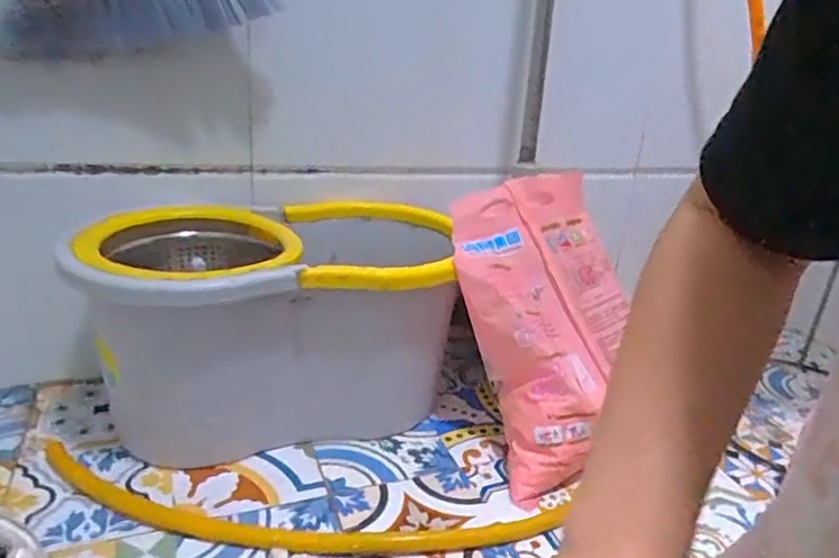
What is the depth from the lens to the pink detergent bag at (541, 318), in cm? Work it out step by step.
Opposite edges: (506, 180), (579, 472)
Physical size parallel to the image plane: about 35.1 cm
Size in the image = sqrt((579 - 506)^2 + (472 - 180)^2) = 301 px
Focal length: about 630 px
Distance = focal length * physical size / size in the image = 630 * 35.1 / 301 = 73.5 cm
